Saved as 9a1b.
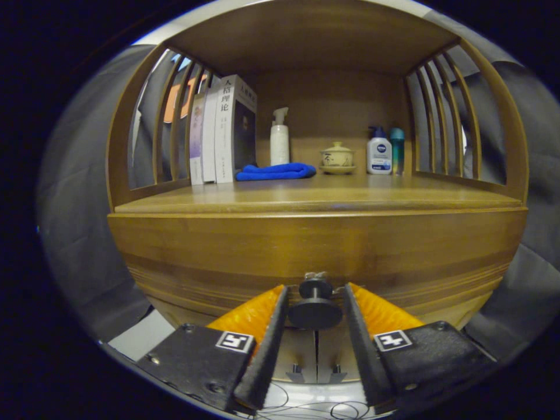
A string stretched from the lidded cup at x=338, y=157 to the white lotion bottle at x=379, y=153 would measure 11.3 cm.
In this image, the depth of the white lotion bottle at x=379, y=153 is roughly 38.0 cm.
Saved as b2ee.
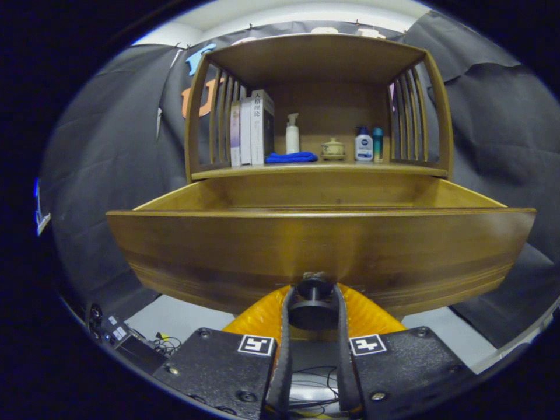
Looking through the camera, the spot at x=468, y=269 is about 11.1 cm away.
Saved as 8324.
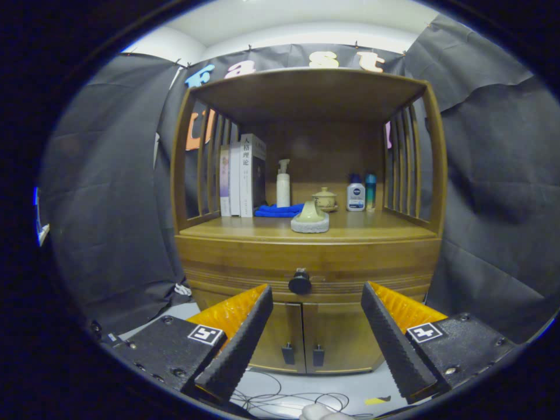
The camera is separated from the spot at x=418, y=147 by 32.0 cm.
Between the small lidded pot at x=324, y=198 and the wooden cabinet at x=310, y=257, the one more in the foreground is the wooden cabinet.
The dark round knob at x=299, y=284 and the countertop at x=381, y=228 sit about 21.7 cm from each other.
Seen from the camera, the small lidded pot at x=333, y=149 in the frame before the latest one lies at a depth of 54.4 cm.
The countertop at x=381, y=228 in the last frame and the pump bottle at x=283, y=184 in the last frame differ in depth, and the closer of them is the countertop.
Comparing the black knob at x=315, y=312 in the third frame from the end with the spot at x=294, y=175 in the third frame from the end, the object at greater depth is the spot at x=294, y=175 in the third frame from the end.
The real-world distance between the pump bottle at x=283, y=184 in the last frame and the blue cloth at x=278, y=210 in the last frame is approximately 13.3 cm.
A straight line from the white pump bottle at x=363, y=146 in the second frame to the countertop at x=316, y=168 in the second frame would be 35.7 cm long.
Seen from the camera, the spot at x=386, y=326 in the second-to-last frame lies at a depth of 6.7 cm.
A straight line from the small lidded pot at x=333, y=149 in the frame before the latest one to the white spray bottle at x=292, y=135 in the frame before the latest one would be 14.9 cm long.
